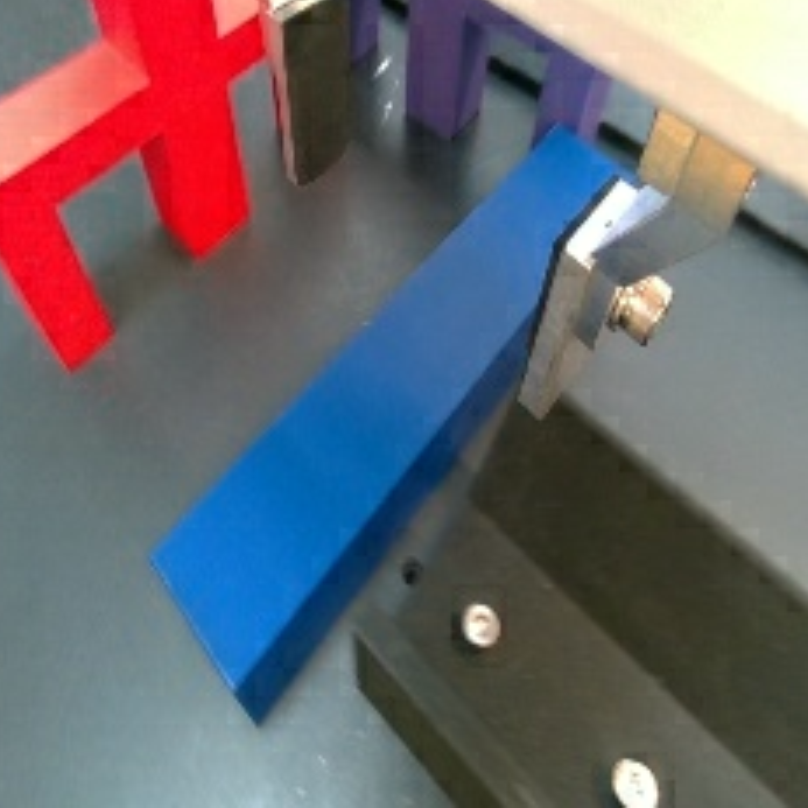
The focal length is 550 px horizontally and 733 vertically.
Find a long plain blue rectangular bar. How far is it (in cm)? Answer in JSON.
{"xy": [281, 543], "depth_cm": 14.7}
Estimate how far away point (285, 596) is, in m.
0.14
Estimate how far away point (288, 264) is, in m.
0.24
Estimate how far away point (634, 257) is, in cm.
10.5
